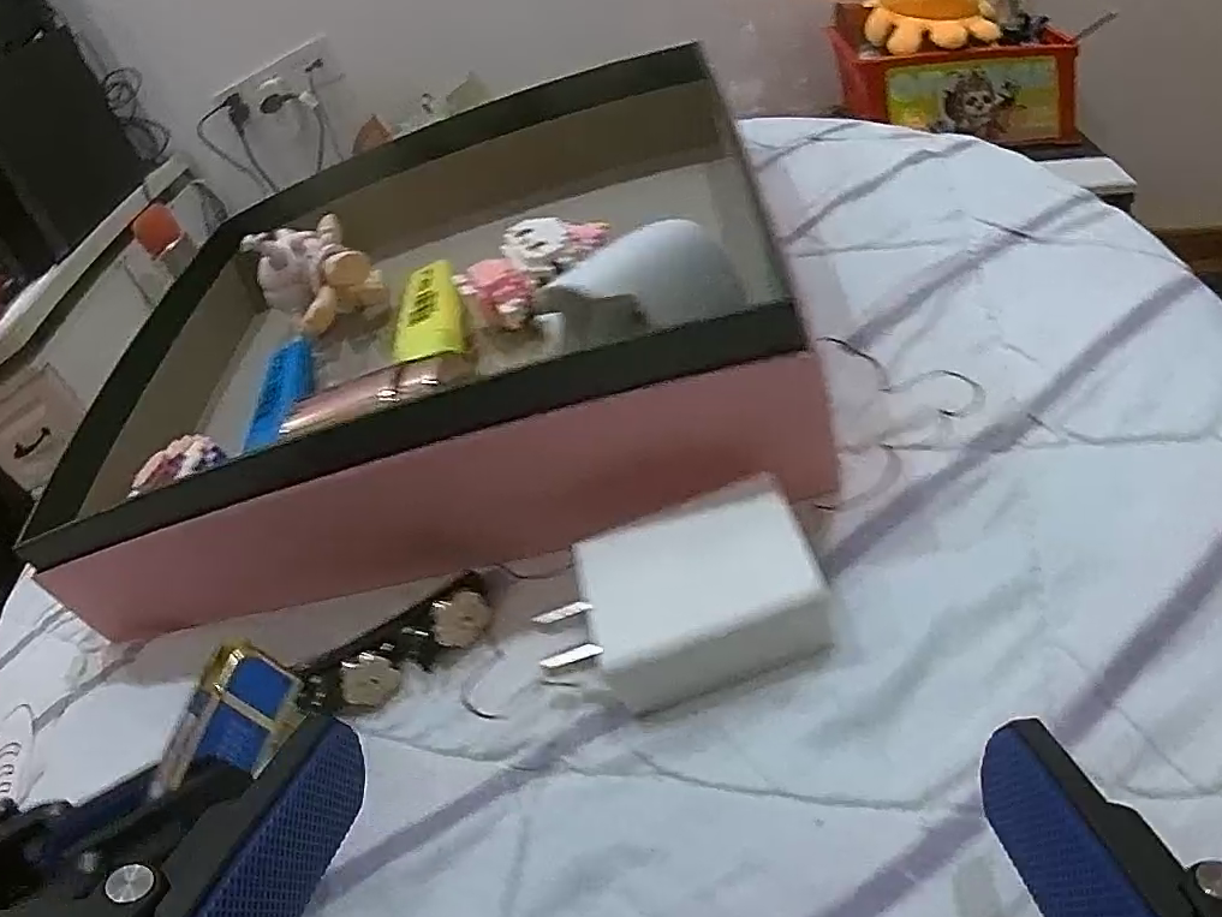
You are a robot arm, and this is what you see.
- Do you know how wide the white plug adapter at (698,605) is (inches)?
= 2.0
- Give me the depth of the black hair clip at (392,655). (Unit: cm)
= 18.9
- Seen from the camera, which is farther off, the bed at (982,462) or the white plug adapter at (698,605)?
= bed
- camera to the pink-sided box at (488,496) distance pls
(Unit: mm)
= 180
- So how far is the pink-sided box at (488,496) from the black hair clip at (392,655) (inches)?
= 2.1
